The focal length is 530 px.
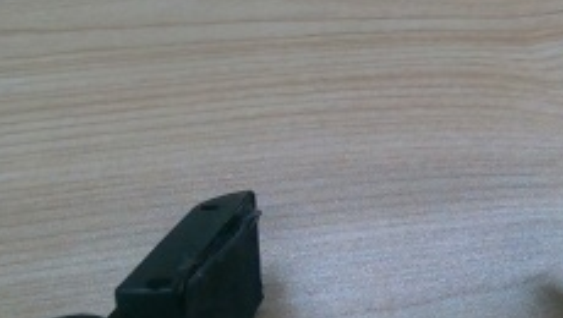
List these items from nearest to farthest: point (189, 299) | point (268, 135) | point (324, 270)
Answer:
point (189, 299)
point (324, 270)
point (268, 135)

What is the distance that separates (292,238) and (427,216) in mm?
29

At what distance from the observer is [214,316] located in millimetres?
72

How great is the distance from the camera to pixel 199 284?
68 mm

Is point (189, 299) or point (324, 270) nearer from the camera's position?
point (189, 299)

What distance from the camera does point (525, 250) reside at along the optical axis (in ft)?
0.337

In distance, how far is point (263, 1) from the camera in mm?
155

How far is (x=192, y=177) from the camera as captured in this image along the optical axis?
0.406 ft

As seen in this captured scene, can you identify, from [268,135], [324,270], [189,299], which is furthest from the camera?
[268,135]

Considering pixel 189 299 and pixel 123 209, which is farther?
pixel 123 209

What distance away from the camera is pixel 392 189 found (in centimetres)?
11.5

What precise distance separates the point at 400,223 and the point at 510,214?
2.4 centimetres

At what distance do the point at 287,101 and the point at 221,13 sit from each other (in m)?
0.038

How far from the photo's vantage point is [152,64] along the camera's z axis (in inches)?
5.71

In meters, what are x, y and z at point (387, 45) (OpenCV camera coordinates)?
(0.028, -0.030, 0.140)

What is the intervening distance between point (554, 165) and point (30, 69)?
13.2 cm

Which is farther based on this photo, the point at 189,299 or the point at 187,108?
the point at 187,108

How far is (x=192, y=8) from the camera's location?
15.6 centimetres

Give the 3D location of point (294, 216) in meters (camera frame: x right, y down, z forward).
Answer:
(0.003, 0.012, 0.115)

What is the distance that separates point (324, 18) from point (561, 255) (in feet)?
0.289

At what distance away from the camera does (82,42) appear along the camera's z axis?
15.2 cm

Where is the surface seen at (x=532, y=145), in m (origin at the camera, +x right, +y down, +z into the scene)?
(0.059, -0.003, 0.117)

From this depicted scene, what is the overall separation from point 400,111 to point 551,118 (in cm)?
3.7
